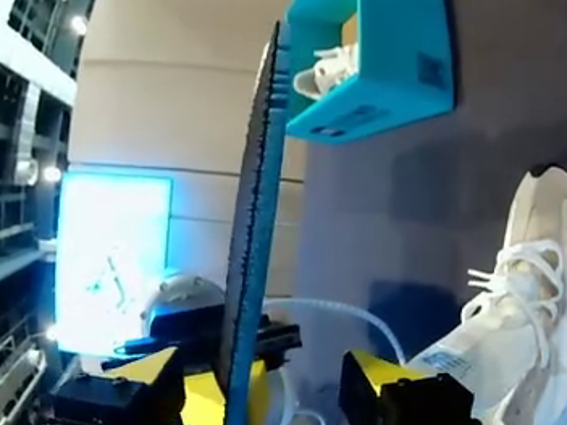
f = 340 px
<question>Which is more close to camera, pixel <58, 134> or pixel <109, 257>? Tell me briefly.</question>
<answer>Looks like pixel <109, 257>.</answer>
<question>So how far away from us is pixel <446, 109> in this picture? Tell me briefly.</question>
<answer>The camera is 38 cm from pixel <446, 109>.</answer>
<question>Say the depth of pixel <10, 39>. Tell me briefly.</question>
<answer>About 316 cm.</answer>
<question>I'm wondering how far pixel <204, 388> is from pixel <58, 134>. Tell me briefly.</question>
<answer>~674 cm</answer>
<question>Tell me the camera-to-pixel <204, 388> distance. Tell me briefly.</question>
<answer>Its depth is about 13 cm.</answer>
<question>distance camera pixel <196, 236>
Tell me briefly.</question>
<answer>Approximately 198 cm.</answer>
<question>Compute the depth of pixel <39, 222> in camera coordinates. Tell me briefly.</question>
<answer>It's roughly 524 cm from the lens.</answer>
